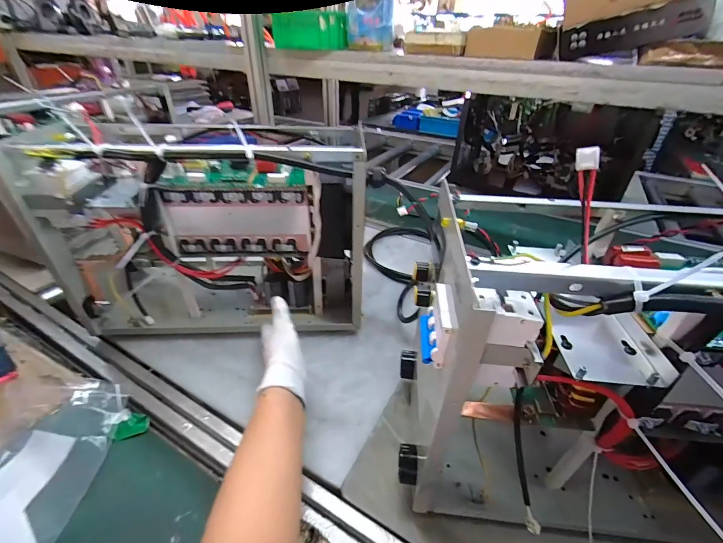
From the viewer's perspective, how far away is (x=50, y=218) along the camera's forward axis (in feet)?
1.54

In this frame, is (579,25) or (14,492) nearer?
(14,492)

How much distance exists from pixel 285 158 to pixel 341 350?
12.42 inches

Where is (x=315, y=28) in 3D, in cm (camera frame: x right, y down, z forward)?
(-10.8, -56.8, 78.4)

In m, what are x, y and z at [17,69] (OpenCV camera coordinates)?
(-1.661, -0.976, 1.616)

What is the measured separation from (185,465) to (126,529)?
7.1 cm

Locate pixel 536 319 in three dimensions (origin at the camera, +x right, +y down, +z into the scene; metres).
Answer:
(0.120, 0.033, 0.231)

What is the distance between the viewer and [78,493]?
358 millimetres

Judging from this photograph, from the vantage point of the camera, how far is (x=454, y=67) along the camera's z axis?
0.70 meters

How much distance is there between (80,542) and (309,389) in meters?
0.27

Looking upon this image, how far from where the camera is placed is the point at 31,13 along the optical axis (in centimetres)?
157.5

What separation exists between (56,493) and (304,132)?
550mm

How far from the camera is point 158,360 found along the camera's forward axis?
0.55 metres

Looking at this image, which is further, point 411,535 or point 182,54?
point 182,54

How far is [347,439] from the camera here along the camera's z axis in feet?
1.43

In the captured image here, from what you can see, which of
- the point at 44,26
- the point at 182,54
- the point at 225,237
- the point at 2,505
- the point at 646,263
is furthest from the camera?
the point at 44,26

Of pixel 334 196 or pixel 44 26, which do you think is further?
pixel 44 26

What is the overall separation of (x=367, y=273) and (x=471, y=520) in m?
0.49

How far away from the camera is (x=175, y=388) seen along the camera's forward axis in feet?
1.63

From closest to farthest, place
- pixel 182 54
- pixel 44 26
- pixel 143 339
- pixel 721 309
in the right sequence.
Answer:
1. pixel 721 309
2. pixel 143 339
3. pixel 182 54
4. pixel 44 26

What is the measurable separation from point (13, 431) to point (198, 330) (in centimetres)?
25.1

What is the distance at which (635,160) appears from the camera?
0.90 metres

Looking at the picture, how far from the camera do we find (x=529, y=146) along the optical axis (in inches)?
44.14
